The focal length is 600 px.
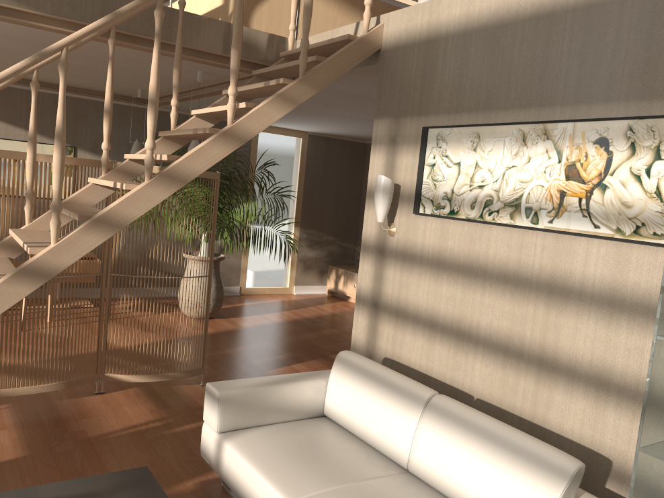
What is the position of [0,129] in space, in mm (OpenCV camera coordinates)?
(-3635, -1311, 6550)

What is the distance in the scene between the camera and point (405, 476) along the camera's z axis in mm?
2578

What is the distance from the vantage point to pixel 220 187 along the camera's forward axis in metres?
6.81

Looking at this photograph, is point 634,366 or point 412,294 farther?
point 412,294

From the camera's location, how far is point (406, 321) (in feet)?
11.2

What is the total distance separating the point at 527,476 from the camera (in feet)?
7.07

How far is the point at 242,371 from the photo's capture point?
5.04 m

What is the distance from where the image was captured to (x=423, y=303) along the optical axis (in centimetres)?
331

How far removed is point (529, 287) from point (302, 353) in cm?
337

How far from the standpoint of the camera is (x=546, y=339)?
8.69 feet

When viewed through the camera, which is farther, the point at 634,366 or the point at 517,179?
the point at 517,179

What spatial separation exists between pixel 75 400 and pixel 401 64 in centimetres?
309

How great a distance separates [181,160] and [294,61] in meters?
1.10

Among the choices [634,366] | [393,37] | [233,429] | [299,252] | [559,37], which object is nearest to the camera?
[634,366]

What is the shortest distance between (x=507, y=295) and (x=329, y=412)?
1.11m

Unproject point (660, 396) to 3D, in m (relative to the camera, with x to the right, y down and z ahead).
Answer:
(0.93, 0.42, 1.69)

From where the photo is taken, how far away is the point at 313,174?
8.84 metres

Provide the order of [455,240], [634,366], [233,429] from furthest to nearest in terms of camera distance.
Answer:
[455,240] > [233,429] > [634,366]

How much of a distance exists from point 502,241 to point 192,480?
2025 millimetres

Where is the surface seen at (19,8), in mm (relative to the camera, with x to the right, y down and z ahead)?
(-1836, -1415, 3515)

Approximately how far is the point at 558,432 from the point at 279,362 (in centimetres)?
318

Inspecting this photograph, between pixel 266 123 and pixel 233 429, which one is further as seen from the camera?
pixel 266 123

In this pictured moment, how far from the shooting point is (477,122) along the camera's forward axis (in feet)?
9.89
